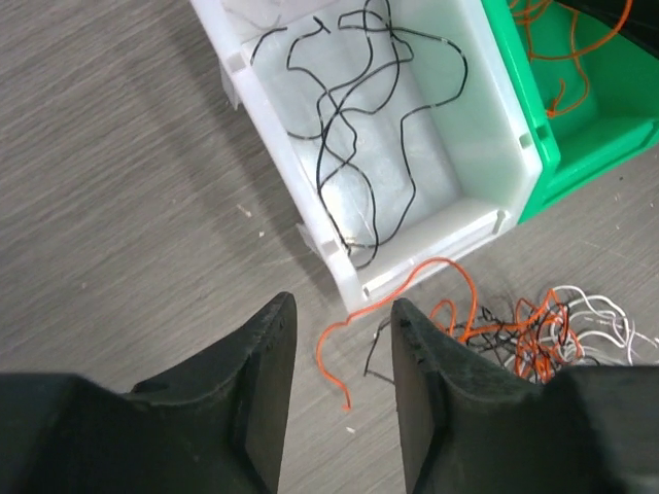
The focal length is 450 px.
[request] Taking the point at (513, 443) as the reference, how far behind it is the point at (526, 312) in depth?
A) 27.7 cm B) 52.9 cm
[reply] A
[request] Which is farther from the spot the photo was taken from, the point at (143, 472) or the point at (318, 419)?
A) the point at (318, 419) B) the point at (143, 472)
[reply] A
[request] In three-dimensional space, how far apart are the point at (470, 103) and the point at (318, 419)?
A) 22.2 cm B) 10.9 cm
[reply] A
